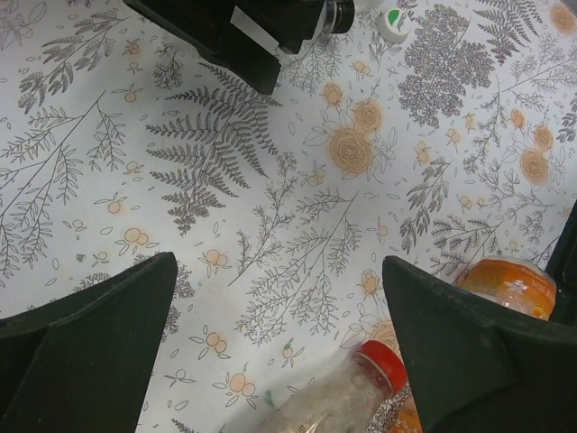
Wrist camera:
The red cap at (373, 349): nearer than 9.3 cm to the end effector's fingertips? (yes/no)

no

My fingers vs the small white cap at (393, 22): how far apart, left to right in cm? Reply in plain English.

For the small white cap at (393, 22): 11.0 cm right.

If the hand keeps moving straight where it points, how far until the fingertips are level with the small white cap at (393, 22) in cm? Reply in plain English.

About 28.8 cm along the axis.

